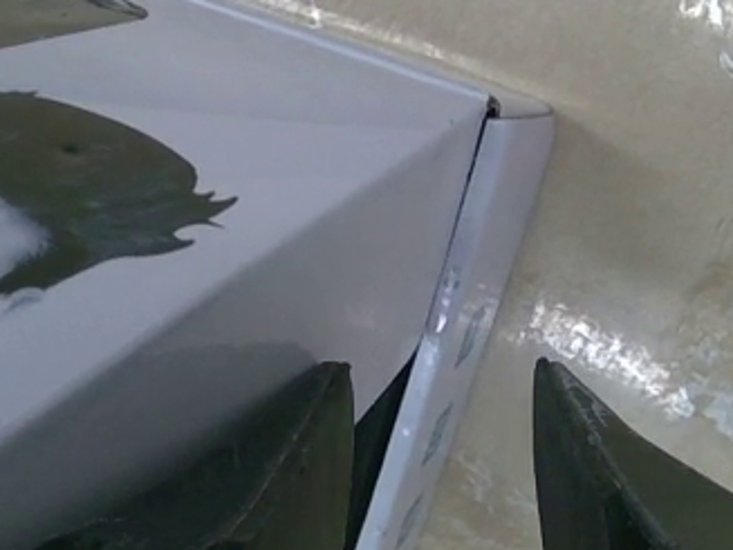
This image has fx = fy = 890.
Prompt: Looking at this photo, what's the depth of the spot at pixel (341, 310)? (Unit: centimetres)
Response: 14.8

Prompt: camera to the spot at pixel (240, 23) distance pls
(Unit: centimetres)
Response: 20.4

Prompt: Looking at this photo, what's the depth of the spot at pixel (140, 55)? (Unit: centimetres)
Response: 17.2

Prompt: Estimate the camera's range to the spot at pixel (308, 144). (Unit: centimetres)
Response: 15.0

